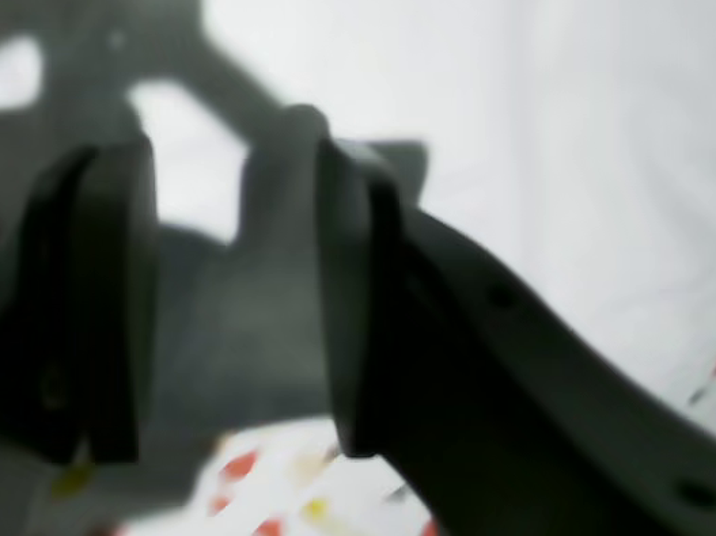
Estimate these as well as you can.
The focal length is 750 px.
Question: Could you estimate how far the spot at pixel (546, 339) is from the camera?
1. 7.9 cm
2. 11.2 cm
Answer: 1.

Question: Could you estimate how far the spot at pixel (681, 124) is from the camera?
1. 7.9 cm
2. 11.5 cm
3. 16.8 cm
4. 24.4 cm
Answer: 4.

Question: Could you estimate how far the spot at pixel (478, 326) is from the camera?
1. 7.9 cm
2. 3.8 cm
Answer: 1.

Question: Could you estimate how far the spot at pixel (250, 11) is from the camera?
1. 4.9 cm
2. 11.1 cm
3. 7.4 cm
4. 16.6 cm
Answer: 4.

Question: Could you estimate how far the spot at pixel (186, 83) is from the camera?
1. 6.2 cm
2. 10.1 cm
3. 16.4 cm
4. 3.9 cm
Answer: 3.

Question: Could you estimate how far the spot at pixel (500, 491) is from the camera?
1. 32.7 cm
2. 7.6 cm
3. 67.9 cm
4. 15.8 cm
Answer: 2.

